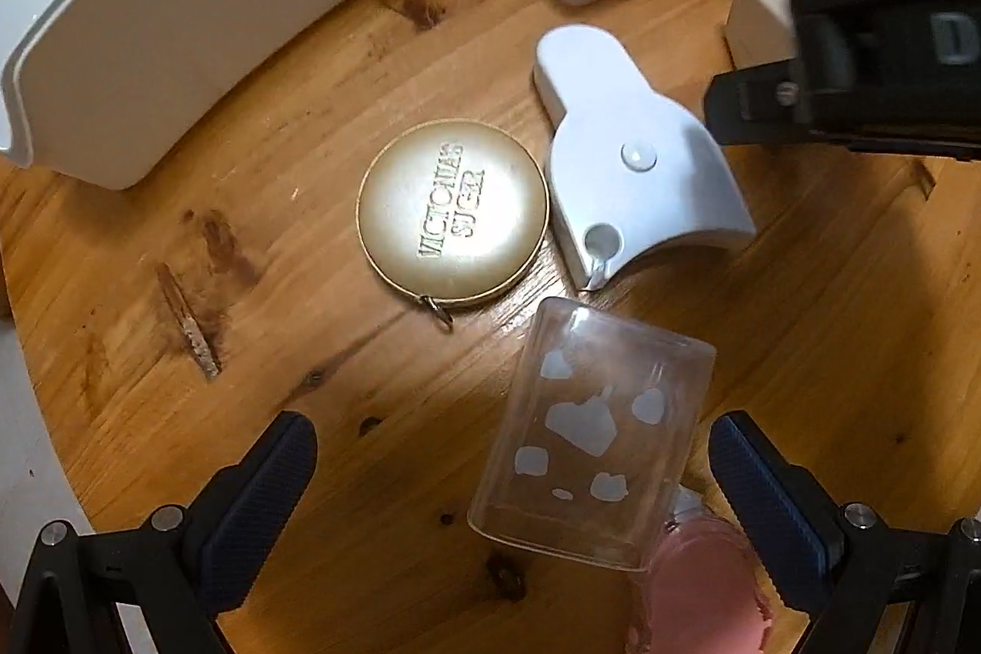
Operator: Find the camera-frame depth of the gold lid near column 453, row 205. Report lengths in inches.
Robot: 4.6
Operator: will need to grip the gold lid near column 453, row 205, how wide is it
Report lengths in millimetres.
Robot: 49
